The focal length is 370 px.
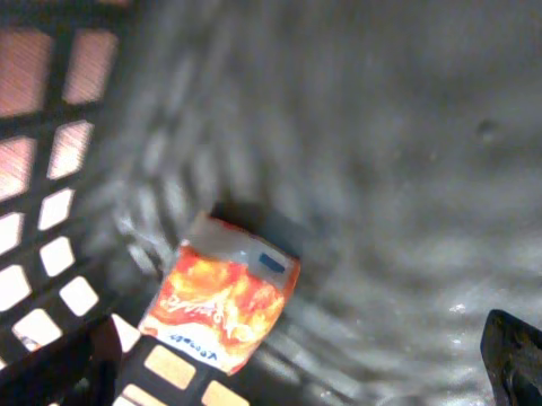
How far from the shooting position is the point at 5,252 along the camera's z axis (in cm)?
15.4

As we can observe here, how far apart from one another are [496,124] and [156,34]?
0.398 feet

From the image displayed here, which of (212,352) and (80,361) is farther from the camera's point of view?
(212,352)

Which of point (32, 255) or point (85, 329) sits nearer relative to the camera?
point (85, 329)

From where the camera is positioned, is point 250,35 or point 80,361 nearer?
point 80,361

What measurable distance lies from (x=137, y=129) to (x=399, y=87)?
0.350 feet

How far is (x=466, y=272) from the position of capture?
13.7 centimetres

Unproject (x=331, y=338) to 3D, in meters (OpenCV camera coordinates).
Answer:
(0.030, 0.068, 0.180)

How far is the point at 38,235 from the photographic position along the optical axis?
16.6cm

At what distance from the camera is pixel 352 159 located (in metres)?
0.133

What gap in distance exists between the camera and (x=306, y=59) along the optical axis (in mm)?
123

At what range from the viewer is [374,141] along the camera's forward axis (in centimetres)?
12.8

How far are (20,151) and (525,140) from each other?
166 millimetres

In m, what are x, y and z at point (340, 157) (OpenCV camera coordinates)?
(0.026, -0.017, 0.135)

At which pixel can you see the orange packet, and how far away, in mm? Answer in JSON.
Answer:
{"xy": [224, 299], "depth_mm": 161}

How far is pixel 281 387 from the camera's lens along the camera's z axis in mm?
206

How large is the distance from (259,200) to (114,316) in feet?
0.359

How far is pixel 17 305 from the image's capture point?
16.8 cm
